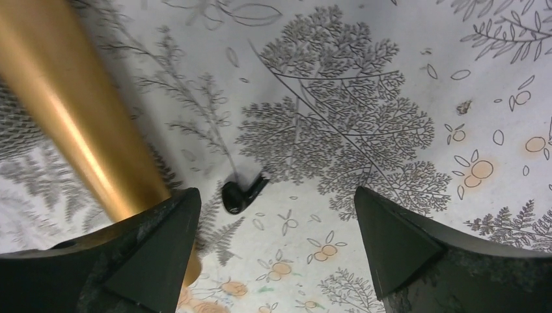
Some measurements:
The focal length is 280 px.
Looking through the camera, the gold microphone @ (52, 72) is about 10.7 centimeters away.
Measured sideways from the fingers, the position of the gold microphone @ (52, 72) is 8.6 centimeters left.
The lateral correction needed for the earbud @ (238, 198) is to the left.
